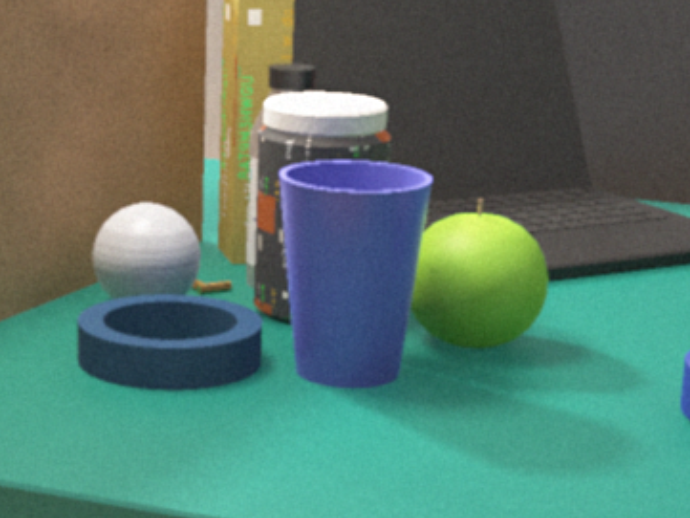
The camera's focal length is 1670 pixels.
- measured depth of the ball located at (146,253): 0.994 m
- the spot at pixel (144,48) distance from lens: 1.103 m
- depth of the spot at pixel (249,228): 1.091 m
